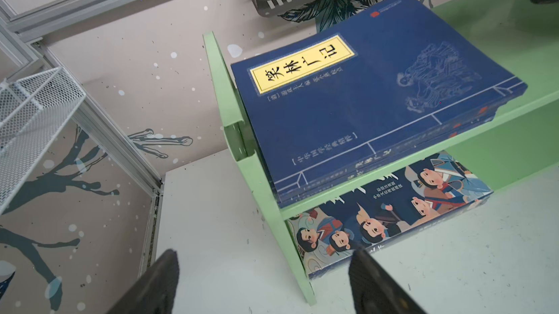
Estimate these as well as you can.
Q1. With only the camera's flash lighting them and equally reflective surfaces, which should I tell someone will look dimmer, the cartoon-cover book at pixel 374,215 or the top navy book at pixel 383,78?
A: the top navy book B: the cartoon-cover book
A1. B: the cartoon-cover book

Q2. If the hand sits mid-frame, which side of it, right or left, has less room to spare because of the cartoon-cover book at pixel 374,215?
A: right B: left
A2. A: right

